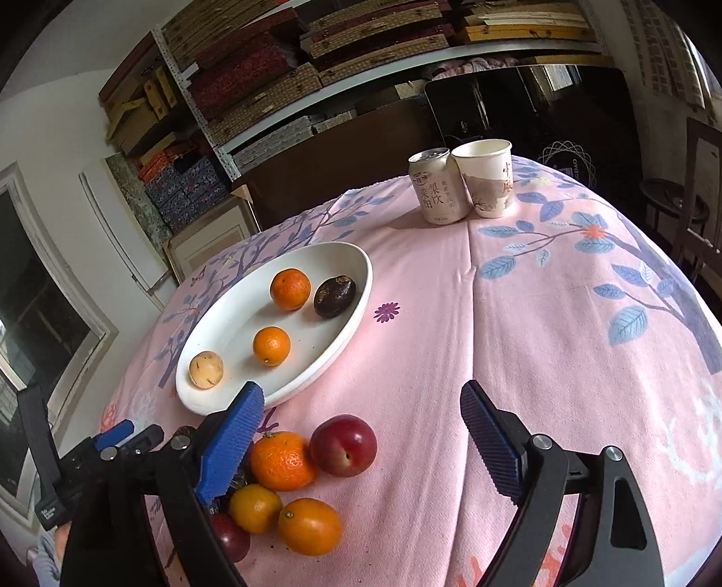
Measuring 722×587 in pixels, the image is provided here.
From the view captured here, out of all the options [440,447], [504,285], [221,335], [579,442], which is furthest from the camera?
[221,335]

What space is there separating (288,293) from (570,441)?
284 mm

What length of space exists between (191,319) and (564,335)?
54.7cm

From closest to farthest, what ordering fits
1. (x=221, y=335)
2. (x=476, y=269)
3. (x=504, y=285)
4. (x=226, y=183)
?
(x=504, y=285) < (x=476, y=269) < (x=221, y=335) < (x=226, y=183)

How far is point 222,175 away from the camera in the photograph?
1.209 meters

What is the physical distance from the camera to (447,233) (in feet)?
1.068

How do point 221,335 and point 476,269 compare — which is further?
point 221,335

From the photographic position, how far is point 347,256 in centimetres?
32.5

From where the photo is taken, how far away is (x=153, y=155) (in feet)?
3.734

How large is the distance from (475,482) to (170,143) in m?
1.816

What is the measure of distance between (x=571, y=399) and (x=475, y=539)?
0.318 feet

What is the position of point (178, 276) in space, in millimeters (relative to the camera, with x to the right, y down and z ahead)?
(-1033, -108, 1365)

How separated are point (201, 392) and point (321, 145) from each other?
3.474 ft

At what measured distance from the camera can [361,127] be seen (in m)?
0.980

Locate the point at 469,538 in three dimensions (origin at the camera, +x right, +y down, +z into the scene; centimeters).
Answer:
(5.6, 12.4, 9.5)

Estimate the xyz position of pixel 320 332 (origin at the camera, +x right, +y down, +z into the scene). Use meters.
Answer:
(-0.040, 0.038, 0.270)

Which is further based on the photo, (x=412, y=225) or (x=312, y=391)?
(x=412, y=225)

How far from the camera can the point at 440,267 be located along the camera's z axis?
0.916ft

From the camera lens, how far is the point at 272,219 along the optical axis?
4.017 feet

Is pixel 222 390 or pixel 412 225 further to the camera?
pixel 412 225

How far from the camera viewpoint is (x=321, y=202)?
1.169m

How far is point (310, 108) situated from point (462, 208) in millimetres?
1075

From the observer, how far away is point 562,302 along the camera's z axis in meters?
0.175
